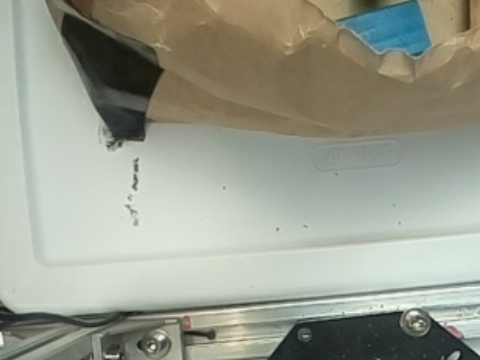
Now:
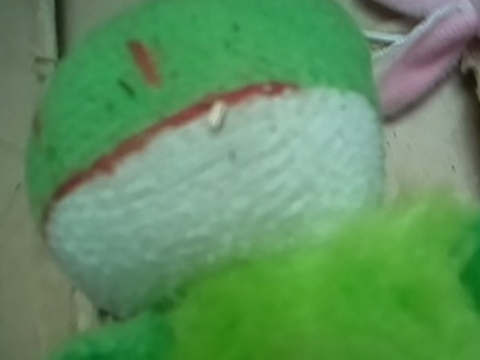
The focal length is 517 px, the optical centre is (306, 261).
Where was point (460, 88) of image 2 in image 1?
out of view
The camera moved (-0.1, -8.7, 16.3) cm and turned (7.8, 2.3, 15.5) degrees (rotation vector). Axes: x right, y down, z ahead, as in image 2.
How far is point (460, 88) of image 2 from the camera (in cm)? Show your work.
In image 1: out of view, so can't triangulate
Estimated depth ≈ 12.0 cm
